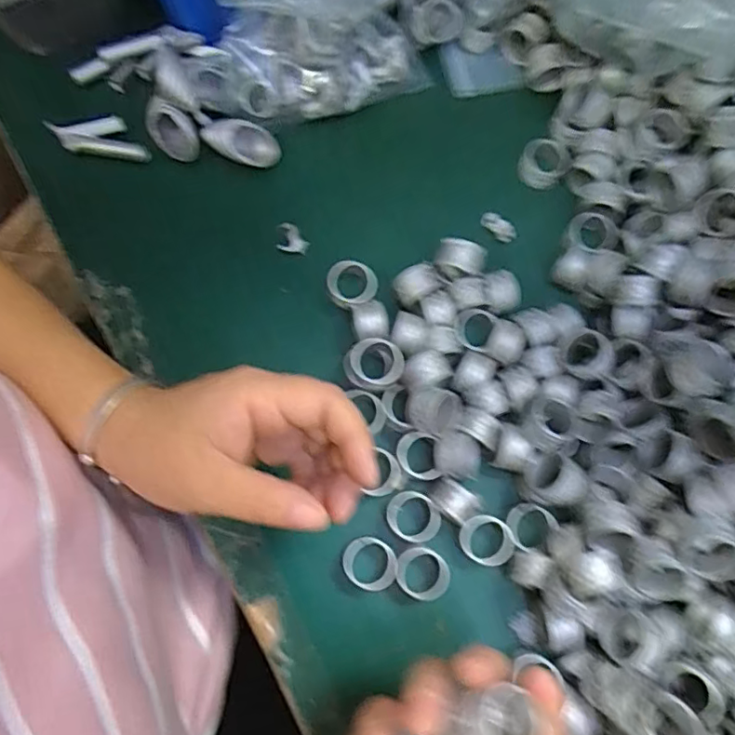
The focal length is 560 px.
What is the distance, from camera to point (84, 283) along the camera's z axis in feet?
1.22

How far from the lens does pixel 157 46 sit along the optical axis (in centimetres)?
39.6

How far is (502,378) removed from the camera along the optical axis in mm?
340

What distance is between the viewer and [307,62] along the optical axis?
370 millimetres

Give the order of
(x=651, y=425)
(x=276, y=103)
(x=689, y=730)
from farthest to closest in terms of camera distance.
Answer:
(x=276, y=103) → (x=651, y=425) → (x=689, y=730)

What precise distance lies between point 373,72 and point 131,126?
168 millimetres

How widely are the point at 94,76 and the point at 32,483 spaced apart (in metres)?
0.31

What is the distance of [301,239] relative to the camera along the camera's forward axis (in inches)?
14.91

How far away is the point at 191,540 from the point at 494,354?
22.4cm

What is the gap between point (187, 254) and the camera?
395mm

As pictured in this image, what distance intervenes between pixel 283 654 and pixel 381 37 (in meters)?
0.40

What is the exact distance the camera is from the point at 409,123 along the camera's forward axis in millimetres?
413

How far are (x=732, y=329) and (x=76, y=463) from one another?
1.146ft

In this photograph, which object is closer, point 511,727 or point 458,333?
point 511,727

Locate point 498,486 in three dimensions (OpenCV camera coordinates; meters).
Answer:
(0.082, 0.074, 0.344)

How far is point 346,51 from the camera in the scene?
1.269 ft

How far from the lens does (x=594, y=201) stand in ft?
1.22

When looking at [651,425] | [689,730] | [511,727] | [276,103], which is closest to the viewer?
[511,727]

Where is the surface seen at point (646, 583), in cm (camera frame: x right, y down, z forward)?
(14.8, 11.5, 28.9)

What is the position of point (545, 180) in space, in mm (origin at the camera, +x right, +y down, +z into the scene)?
(123, -128, 392)

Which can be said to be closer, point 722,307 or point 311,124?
point 722,307

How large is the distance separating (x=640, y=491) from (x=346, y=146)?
29.6 cm

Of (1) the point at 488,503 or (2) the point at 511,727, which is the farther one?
(1) the point at 488,503
